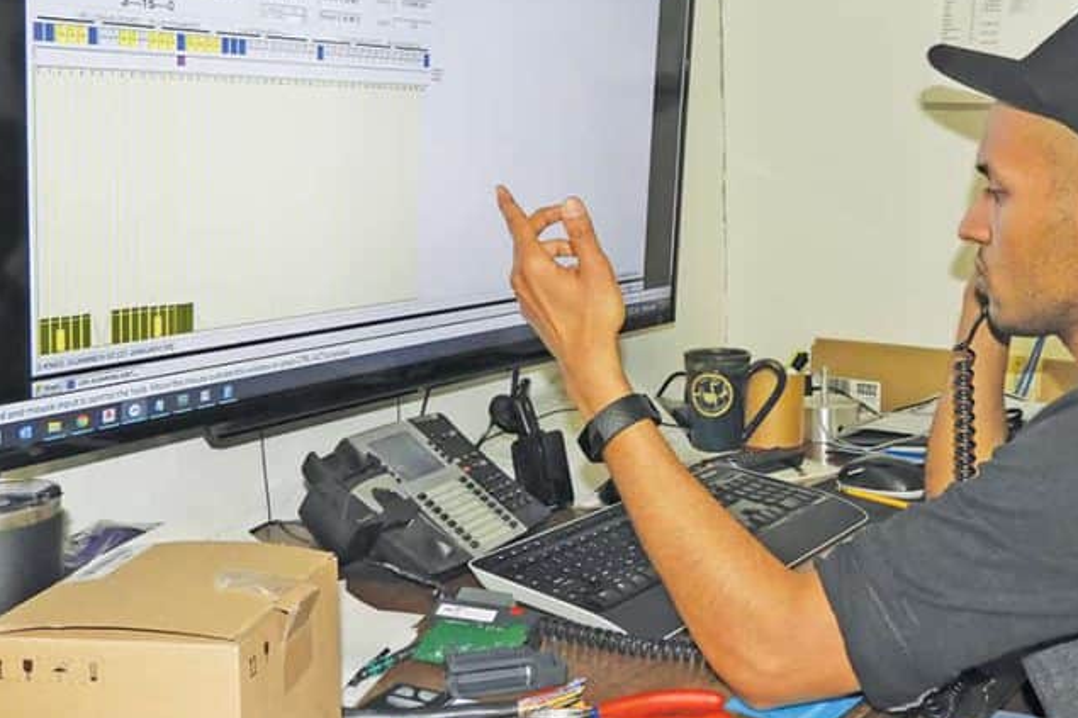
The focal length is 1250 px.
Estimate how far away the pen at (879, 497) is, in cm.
161.1
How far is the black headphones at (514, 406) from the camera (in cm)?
166.2
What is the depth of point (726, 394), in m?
1.85
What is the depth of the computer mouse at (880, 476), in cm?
165.0
